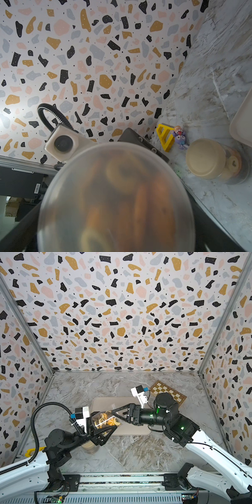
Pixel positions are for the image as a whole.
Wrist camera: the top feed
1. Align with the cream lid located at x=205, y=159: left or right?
Right, as far as I can tell.
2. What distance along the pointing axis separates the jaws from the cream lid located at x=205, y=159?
Around 177 millimetres forward.
